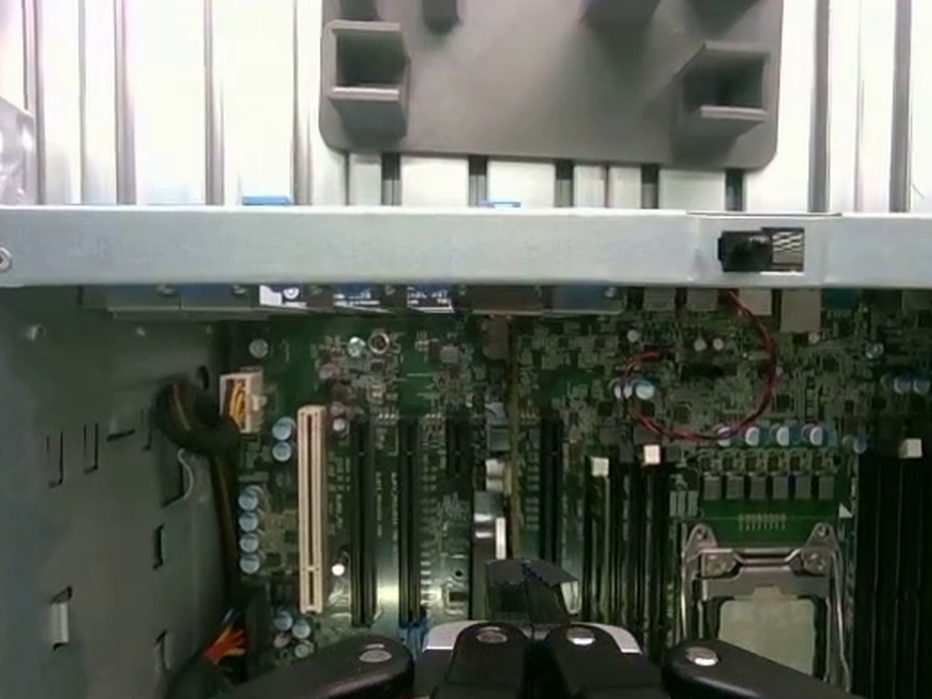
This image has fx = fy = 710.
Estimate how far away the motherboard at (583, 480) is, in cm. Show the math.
Actual span ≈ 27.3 cm
Edges: (240, 472), (856, 488)
Apparent span = √((856 - 240)² + (488 - 472)²) = 616 px
Depth = focal length · actual span / apparent span = 710 · 27.3 / 616 = 31.5 cm
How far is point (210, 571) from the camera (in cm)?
28.9
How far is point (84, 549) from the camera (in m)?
0.197
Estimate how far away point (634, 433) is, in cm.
30.4
